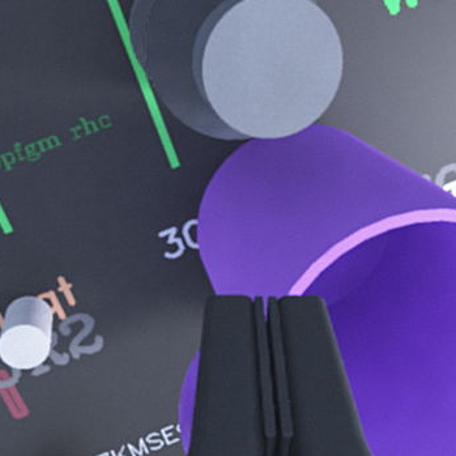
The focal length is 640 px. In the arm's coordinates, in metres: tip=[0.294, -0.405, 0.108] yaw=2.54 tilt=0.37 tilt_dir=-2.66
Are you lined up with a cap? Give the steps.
Cap: pixel (26, 332)
Where the gripper would land: (167, 141)
Gap right in the image ≈ -0.055 m
Gap up in the image ≈ -0.063 m
Image right, in the arm's axes = (cos(yaw), sin(yaw)) = (cos(2.54), sin(2.54)) = (-0.824, 0.566)
Image up, in the arm's axes = (-sin(yaw), cos(yaw)) = (-0.566, -0.824)
Move = gap right × image right + gap up × image up = -0.055 × (-0.824, 0.566) + (-0.063) × (-0.566, -0.824) = (0.081, 0.021) m
Goal = tip + move = (0.294, -0.405) + (0.081, 0.021) = (0.375, -0.384) m
Length of the move = √(0.081² + 0.021²) = 0.084 m
Lined up (within 0.02 m)? 0.084 ≥ 0.02, so no
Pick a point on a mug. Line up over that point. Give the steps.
Mug: pixel (393, 298)
Where the gripper would land: (167, 141)
Gap right in the image ≈ 0.085 m
Gap up in the image ≈ -0.060 m
Image right, in the arm's axes = (cos(yaw), sin(yaw)) = (cos(2.54), sin(2.54)) = (-0.824, 0.566)
Image up, in the arm's axes = (-sin(yaw), cos(yaw)) = (-0.566, -0.824)
Move = gap right × image right + gap up × image up = 0.085 × (-0.824, 0.566) + (-0.060) × (-0.566, -0.824) = (-0.036, 0.098) m
Goal = tip + move = (0.294, -0.405) + (-0.036, 0.098) = (0.258, -0.307) m
Length of the move = √((-0.036)² + 0.098²) = 0.104 m
Lined up before moving (within 0.02 m)? 0.104 ≥ 0.02, so no
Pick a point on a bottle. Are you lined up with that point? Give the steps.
Bottle: pixel (235, 47)
Where the gripper would land: (167, 141)
Gap right in the image ≈ 0.002 m
Gap up in the image ≈ 0.045 m
Image right, in the arm's axes = (cos(yaw), sin(yaw)) = (cos(2.54), sin(2.54)) = (-0.824, 0.566)
Image up, in the arm's axes = (-sin(yaw), cos(yaw)) = (-0.566, -0.824)
Move = gap right × image right + gap up × image up = 0.002 × (-0.824, 0.566) + 0.045 × (-0.566, -0.824) = (-0.027, -0.036) m
Goal = tip + move = (0.294, -0.405) + (-0.027, -0.036) = (0.267, -0.441) m
Length of the move = √((-0.027)² + (-0.036)²) = 0.045 m
Lined up (within 0.02 m)? 0.045 ≥ 0.02, so no
